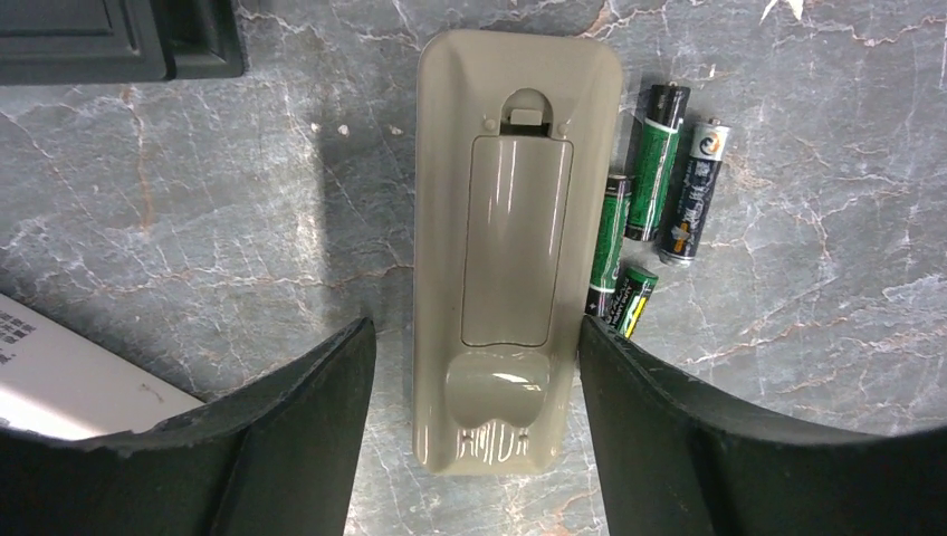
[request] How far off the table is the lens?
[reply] 13.6 centimeters
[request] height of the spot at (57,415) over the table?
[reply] 2.8 centimeters
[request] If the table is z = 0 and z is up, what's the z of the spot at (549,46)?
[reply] 1.9 centimeters
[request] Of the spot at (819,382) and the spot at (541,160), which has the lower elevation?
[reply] the spot at (819,382)
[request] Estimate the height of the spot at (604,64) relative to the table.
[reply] 1.9 centimeters
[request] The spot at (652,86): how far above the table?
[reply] 0.0 centimeters
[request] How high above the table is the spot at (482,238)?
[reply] 2.3 centimeters
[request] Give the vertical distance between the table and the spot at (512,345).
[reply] 2.4 centimeters
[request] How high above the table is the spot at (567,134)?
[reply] 2.1 centimeters
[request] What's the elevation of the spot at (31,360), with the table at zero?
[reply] 1.8 centimeters
